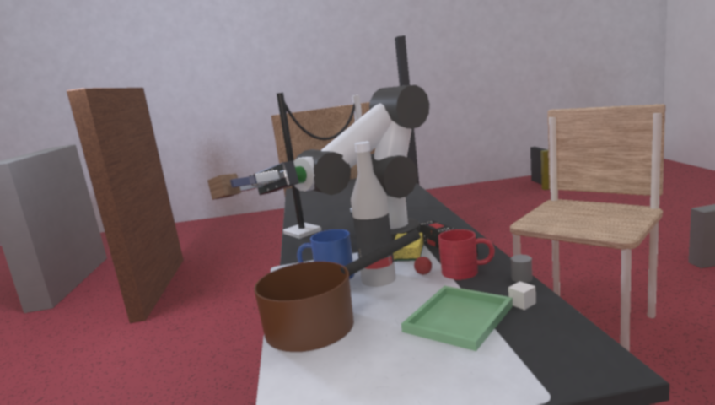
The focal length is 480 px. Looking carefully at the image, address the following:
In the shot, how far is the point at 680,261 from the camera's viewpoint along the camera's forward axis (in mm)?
2391

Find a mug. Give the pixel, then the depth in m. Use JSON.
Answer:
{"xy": [461, 254], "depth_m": 0.981}

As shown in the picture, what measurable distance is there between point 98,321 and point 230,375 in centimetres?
109.3

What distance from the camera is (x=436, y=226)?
120.1cm

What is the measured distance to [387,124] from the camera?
1.221 meters

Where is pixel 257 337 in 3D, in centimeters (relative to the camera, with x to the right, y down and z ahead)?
(-45.5, 61.6, 218.2)

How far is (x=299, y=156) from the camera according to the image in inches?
49.79

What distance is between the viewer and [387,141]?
4.025ft

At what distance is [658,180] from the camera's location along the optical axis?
1.792 m

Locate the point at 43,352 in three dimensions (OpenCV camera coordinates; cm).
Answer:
(-151.3, 72.1, 230.9)

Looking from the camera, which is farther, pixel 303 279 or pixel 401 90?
pixel 401 90

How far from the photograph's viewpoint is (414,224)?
4.184 ft

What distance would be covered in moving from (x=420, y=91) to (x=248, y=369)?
1.344 m

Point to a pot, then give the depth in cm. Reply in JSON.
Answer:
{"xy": [315, 312], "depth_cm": 78.8}

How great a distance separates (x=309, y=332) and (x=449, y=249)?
13.81 inches

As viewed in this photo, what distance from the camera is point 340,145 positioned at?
3.999 ft

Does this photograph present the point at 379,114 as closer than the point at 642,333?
Yes

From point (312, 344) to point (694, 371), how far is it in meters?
1.475

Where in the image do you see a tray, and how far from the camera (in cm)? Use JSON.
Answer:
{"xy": [458, 317], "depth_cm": 84.1}

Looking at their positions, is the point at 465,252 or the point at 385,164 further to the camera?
the point at 385,164

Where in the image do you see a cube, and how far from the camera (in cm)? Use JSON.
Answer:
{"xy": [523, 294], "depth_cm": 84.0}
